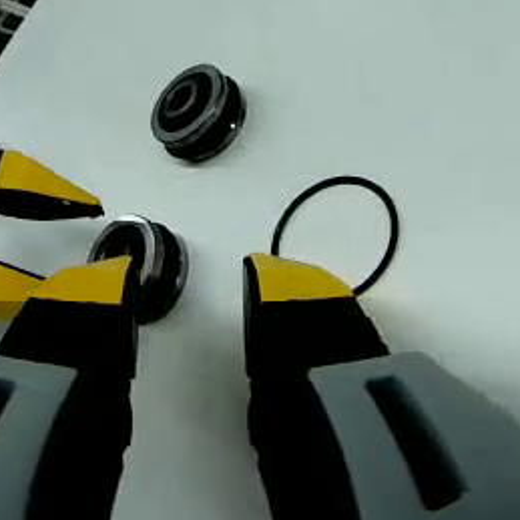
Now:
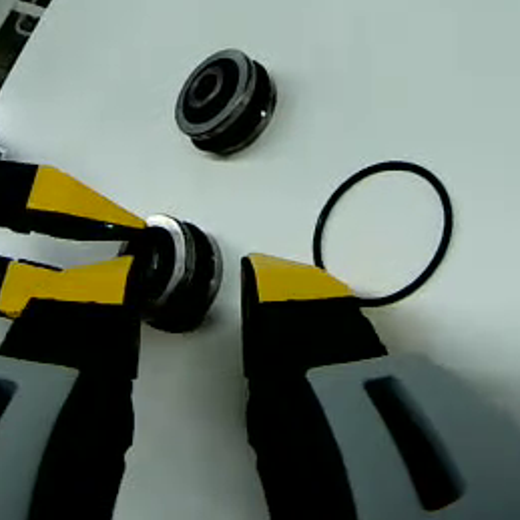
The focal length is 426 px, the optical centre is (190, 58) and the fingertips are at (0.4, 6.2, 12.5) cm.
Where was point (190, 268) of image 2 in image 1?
[158, 266]
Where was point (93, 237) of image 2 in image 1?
[53, 216]
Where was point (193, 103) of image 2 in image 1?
[168, 113]
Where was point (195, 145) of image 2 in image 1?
[168, 152]
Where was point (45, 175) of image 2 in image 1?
[9, 160]
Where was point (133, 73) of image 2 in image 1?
[112, 80]
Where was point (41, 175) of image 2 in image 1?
[5, 160]
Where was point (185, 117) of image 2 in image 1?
[160, 125]
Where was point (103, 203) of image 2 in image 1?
[60, 183]
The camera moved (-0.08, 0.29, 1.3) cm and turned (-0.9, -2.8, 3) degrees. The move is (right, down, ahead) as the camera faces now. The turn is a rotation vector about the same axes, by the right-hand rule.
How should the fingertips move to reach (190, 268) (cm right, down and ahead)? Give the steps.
Match in image 1: (158, 266)
Lens distortion: too large to triangulate
Depth by eye ≈ 12.8 cm
Right of the camera ≈ 0.0 cm
Down from the camera ≈ 6.9 cm
Offset = (right, down, depth) − fingertips = (0.0, 6.9, 12.8) − (0.4, 6.2, 12.5) = (-0.4, 0.7, 0.3) cm
Between the fingers? yes
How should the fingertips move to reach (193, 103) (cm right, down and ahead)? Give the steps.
Match in image 1: (168, 113)
Lens distortion: small
With the camera's turn undone = (168, 113) rotated by (0.9, 2.8, -3) degrees = (192, 107)
Disparity in y = 107 − 103 = 4 px, too small to triangulate
Depth by eye ≈ 17.4 cm
Right of the camera = (x − centre x) × depth ÷ focal length = (193 − 190) × 17.4 ÷ 426 = 0.1 cm
Down from the camera = (y − centre y) × depth ÷ focal length = (103 − 58) × 17.4 ÷ 426 = 1.8 cm
Offset = (right, down, depth) − fingertips = (0.1, 1.8, 17.4) − (0.4, 6.2, 12.5) = (-0.3, -4.4, 4.9) cm
Between the fingers? no
